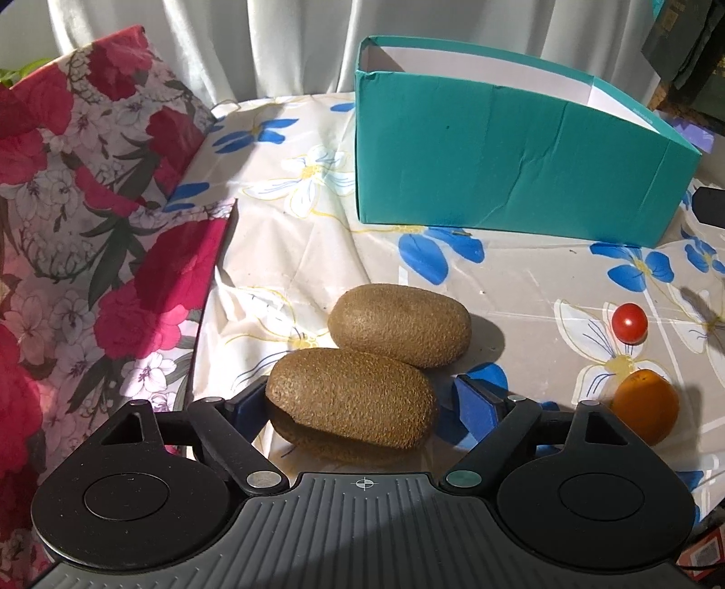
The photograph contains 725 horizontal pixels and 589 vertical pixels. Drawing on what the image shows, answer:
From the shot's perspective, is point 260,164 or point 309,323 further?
point 260,164

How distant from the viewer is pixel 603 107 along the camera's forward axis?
27.9 cm

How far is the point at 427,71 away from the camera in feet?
1.030

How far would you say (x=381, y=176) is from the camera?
0.208m

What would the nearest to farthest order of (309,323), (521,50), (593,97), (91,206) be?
(309,323)
(91,206)
(593,97)
(521,50)

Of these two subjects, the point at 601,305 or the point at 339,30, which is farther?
the point at 339,30

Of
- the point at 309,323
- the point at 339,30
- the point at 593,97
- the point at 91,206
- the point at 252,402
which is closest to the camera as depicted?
the point at 252,402

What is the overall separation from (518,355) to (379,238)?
119 millimetres

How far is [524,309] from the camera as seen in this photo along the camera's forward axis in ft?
0.630

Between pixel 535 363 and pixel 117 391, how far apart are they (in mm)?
239

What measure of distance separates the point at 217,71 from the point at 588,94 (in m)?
0.519

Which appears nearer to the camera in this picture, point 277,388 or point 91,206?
point 277,388

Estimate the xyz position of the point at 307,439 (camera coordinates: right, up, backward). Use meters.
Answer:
(-0.021, -0.055, -0.123)

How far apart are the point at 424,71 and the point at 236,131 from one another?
0.237m

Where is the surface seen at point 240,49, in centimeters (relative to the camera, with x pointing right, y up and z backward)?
(-18.3, 37.4, -38.2)

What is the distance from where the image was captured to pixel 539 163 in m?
0.188

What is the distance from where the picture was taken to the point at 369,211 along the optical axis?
9.11 inches

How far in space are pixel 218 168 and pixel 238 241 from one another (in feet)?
0.430

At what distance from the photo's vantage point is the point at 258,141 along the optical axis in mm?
339

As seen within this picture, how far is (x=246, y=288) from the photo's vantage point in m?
0.202

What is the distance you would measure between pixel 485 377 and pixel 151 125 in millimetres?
367

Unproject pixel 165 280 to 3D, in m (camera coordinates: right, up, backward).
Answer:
(-0.137, 0.013, -0.207)

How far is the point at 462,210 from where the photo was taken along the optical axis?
0.736 feet
